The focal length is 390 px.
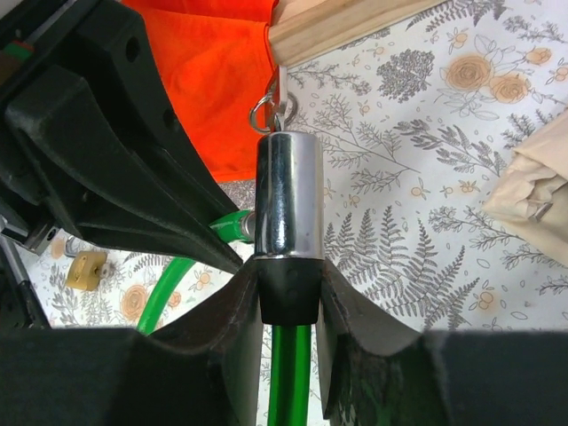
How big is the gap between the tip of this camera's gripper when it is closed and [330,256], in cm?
21.4

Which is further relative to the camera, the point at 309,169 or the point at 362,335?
the point at 309,169

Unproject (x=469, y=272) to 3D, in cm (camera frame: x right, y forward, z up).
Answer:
(14.8, 30.3, -4.8)

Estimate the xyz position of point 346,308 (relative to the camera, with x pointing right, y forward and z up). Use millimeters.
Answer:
(15, 92, -23)

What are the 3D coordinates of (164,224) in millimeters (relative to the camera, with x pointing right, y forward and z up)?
(-48, 156, -5)

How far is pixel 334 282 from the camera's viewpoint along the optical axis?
11.2cm

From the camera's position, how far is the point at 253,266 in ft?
0.418

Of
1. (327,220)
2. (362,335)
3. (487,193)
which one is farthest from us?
(327,220)

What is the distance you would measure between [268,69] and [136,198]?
1.091ft

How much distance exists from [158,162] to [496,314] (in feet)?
0.876

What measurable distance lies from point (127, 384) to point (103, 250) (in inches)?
19.85

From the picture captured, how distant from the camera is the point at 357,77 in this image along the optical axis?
41.3 centimetres

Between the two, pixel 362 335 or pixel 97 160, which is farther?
pixel 97 160

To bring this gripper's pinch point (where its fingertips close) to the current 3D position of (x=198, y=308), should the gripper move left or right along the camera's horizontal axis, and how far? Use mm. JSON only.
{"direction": "left", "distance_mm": 23}

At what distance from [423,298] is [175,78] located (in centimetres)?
36.3

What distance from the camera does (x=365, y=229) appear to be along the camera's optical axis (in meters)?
0.353

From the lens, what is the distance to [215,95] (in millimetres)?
456

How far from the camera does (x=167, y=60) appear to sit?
1.550ft

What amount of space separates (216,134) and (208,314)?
0.403 m

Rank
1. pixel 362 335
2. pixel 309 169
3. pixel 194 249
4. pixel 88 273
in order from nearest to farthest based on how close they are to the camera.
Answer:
1. pixel 362 335
2. pixel 309 169
3. pixel 194 249
4. pixel 88 273

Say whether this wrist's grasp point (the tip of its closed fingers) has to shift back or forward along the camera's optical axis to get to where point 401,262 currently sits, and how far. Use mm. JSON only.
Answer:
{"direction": "forward", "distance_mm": 180}

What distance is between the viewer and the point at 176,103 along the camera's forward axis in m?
0.465

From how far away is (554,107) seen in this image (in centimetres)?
31.6

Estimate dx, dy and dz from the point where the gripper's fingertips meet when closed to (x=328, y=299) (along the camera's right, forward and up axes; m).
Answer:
(0.010, -0.045, -0.004)

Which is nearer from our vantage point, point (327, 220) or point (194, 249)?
point (194, 249)

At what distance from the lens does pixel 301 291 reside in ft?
0.376

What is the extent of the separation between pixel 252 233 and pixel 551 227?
9.62 inches
